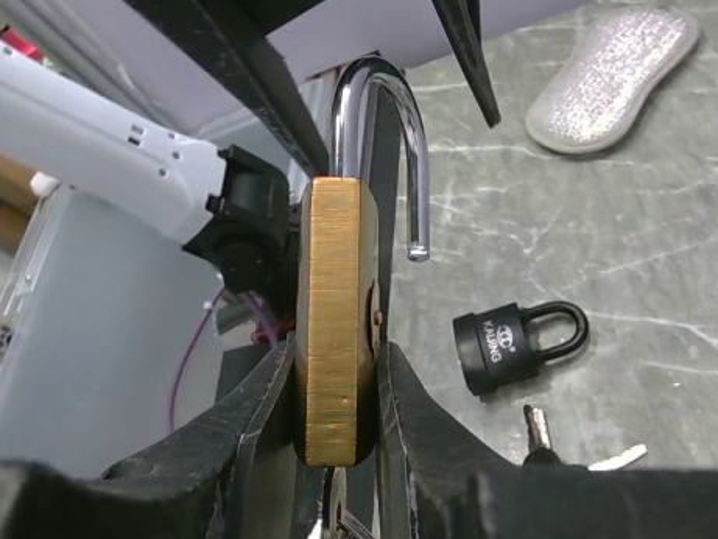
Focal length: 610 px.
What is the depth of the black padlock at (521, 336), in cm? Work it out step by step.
True size ≈ 5.2 cm
Endpoints: (510, 303), (535, 376)
Size in the image = √((535 − 510)² + (376 − 303)²) = 77 px
Distance from the camera = focal length × true size / size in the image = 610 × 5.2 / 77 = 41.2 cm
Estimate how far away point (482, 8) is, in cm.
61.2
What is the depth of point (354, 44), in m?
0.68
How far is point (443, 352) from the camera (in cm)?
46.4
